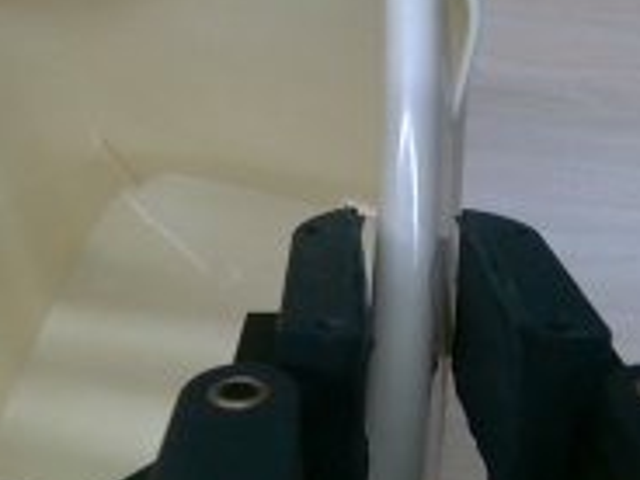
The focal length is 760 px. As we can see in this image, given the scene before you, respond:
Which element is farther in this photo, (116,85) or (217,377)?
(116,85)

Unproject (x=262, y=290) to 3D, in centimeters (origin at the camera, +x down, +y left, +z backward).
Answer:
(1.8, 2.0, -27.5)

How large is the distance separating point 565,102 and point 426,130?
0.691 ft

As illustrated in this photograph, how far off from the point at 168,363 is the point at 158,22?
0.400ft

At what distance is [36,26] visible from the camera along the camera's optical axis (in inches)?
8.37

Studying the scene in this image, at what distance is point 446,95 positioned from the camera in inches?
4.10

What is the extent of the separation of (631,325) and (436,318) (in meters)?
0.180

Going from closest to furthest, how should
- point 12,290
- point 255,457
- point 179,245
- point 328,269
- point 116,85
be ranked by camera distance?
point 255,457 → point 328,269 → point 116,85 → point 12,290 → point 179,245

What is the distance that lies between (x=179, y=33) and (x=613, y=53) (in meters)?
0.176

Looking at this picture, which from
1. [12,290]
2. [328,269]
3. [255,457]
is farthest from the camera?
[12,290]

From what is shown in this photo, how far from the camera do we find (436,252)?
9.5cm

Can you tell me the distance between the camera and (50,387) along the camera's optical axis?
0.274m

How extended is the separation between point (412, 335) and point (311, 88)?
0.136m

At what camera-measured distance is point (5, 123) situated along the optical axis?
0.233m

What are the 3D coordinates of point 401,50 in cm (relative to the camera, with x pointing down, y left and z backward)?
(-2.6, -1.1, -10.2)

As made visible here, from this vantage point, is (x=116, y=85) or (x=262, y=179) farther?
(x=262, y=179)

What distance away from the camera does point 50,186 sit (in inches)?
10.36

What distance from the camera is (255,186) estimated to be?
284 millimetres

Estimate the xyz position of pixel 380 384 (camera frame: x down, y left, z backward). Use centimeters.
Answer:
(1.7, -0.7, -8.9)

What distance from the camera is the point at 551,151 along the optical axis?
280mm

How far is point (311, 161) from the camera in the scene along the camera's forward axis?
0.252 metres

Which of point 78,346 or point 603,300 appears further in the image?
point 78,346

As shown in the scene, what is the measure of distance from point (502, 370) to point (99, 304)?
0.230 meters
